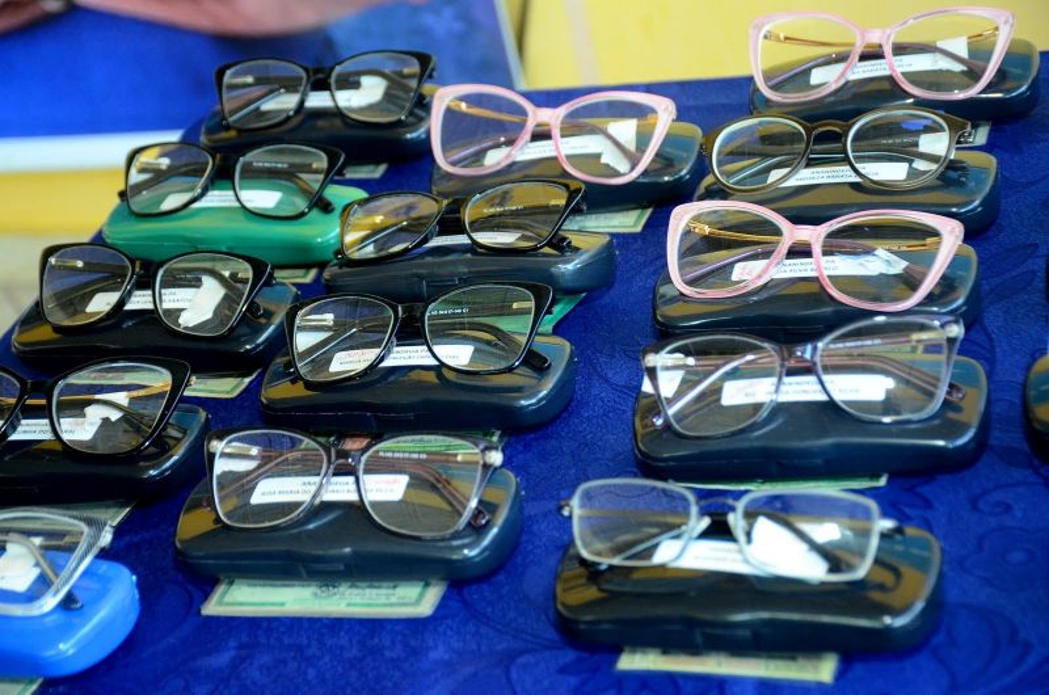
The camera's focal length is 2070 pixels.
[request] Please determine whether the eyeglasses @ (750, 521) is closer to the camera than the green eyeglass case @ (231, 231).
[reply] Yes.
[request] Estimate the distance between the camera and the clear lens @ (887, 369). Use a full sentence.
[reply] The camera sees the clear lens @ (887, 369) at a depth of 944 millimetres.
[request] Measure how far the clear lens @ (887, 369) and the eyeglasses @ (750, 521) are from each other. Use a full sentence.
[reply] The 3D distance between the clear lens @ (887, 369) and the eyeglasses @ (750, 521) comes to 109 millimetres.
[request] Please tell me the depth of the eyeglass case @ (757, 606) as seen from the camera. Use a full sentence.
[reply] Measured from the camera, the eyeglass case @ (757, 606) is 861 millimetres away.
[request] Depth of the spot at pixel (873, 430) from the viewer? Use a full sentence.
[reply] Relative to the camera, the spot at pixel (873, 430) sits at a depth of 931 millimetres.
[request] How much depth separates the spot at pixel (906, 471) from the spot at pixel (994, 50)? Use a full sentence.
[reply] Taking the spot at pixel (906, 471) as the reference, the spot at pixel (994, 50) is farther away by 212 millimetres.
